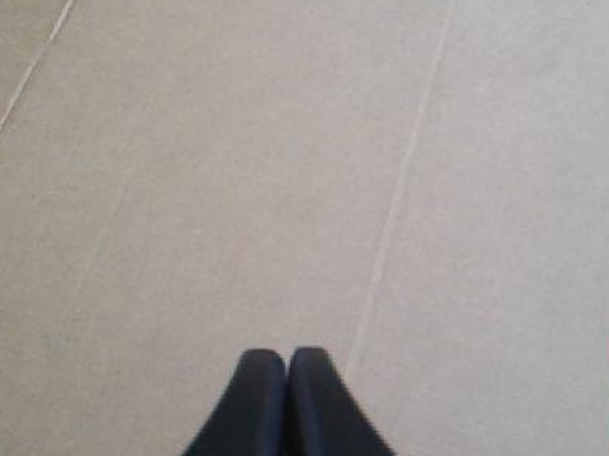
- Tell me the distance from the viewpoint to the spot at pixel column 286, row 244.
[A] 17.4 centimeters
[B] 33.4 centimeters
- [B] 33.4 centimeters
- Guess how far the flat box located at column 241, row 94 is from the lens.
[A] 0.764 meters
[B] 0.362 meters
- [B] 0.362 meters
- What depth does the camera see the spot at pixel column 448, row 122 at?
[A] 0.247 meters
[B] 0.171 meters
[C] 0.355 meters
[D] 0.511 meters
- [C] 0.355 meters
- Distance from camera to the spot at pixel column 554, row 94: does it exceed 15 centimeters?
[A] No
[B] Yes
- [B] Yes
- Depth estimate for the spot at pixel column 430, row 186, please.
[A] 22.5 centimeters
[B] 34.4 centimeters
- [B] 34.4 centimeters
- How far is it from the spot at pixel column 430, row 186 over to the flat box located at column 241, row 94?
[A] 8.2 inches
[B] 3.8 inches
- [B] 3.8 inches
